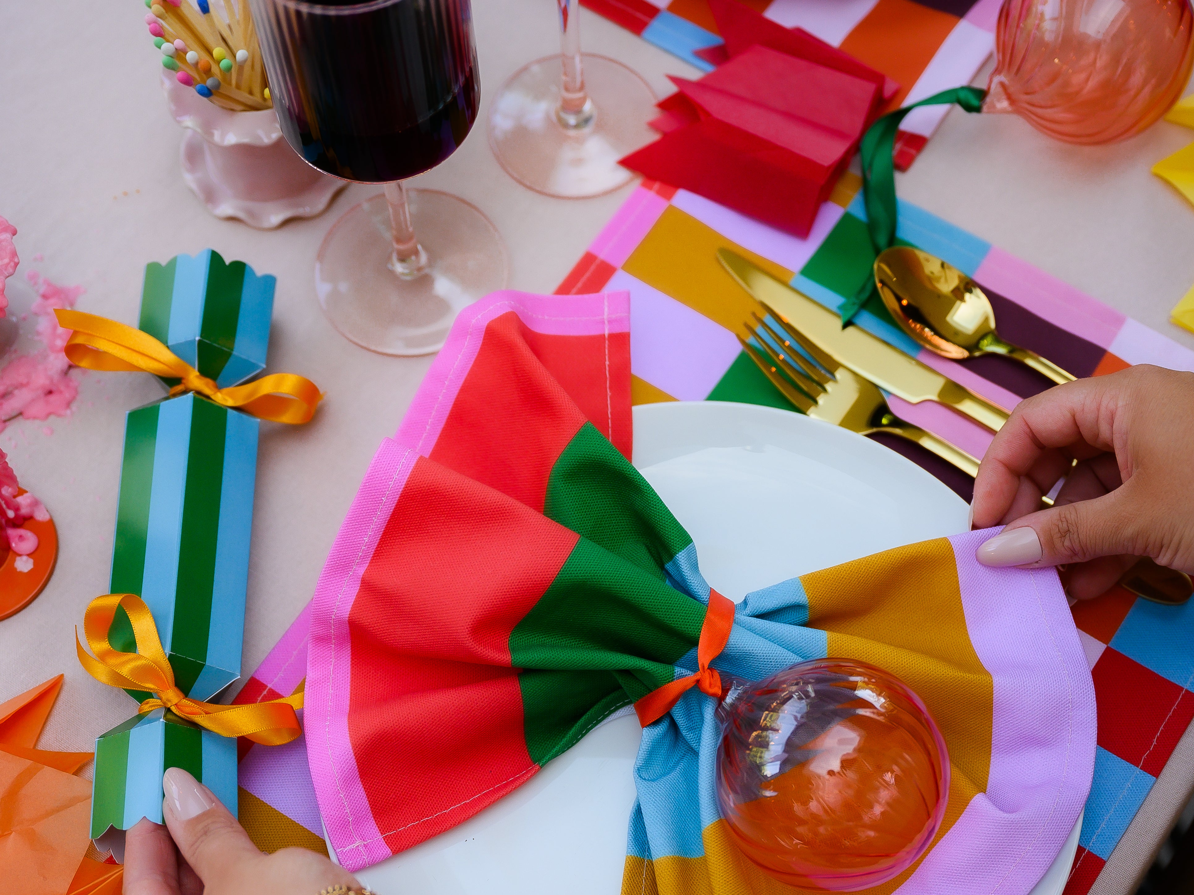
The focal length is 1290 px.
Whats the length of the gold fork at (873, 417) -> 7.6 inches.
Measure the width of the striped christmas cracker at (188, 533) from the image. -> 1.8 inches.
